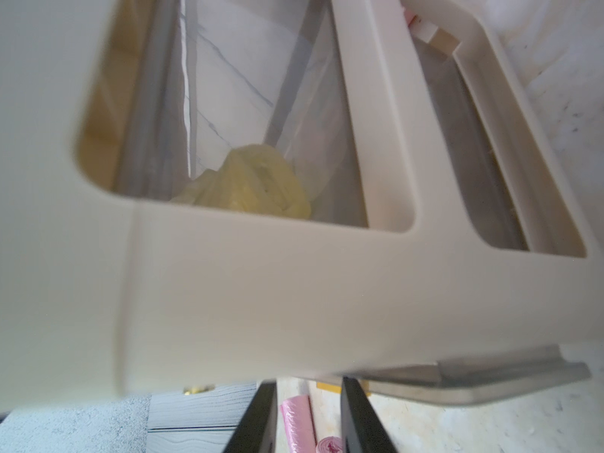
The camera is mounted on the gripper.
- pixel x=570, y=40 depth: 4 inches
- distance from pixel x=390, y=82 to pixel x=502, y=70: 3 inches
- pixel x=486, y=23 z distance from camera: 5 inches
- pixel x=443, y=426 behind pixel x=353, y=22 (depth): 2 inches
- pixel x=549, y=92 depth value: 4 inches
